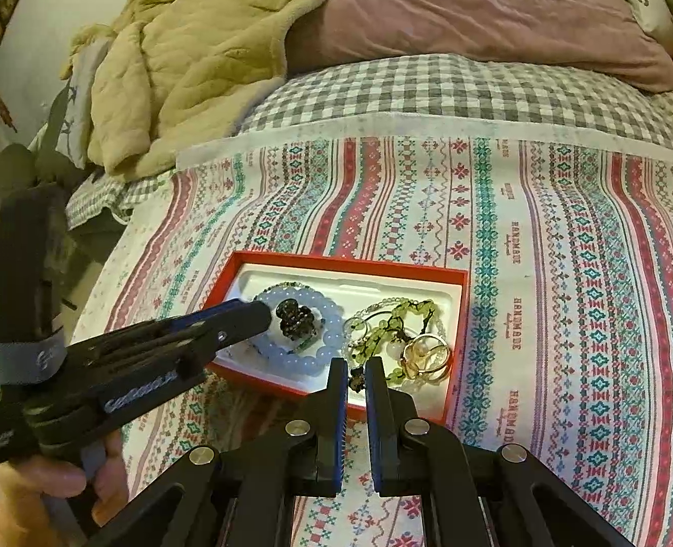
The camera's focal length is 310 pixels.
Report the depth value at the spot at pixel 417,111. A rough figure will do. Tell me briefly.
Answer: The spot at pixel 417,111 lies at roughly 32 centimetres from the camera.
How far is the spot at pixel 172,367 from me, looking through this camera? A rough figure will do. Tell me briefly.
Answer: The camera is separated from the spot at pixel 172,367 by 12 centimetres.
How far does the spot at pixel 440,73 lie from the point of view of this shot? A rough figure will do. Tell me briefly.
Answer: Relative to the camera, the spot at pixel 440,73 sits at a depth of 35 centimetres.
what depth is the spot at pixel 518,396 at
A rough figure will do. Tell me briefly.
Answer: Relative to the camera, the spot at pixel 518,396 sits at a depth of 17 centimetres.
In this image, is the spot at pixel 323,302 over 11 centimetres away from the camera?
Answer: Yes.
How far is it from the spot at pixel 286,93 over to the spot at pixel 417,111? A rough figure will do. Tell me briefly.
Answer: Going straight from the spot at pixel 286,93 to the spot at pixel 417,111 covers 24 centimetres.
